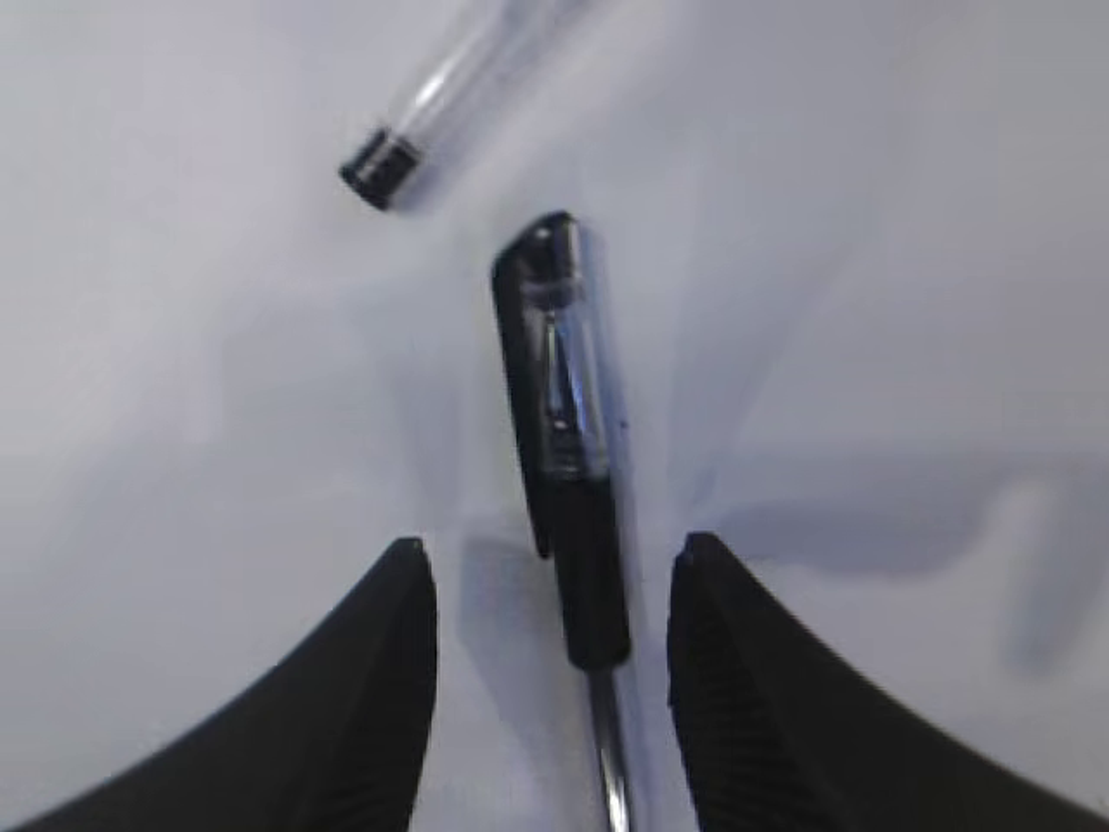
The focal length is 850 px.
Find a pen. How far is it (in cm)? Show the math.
Pixel: (544, 321)
Edge pixels: (535, 530), (615, 519)
Size in the image = √((615 − 535)² + (530 − 519)²) = 81 px
Actual size ≈ 1.2 cm
Depth = focal length × actual size ÷ size in the image = 850 × 1.2 ÷ 81 = 12.6 cm
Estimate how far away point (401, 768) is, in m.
0.10
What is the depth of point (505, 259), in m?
0.12
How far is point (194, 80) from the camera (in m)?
0.12
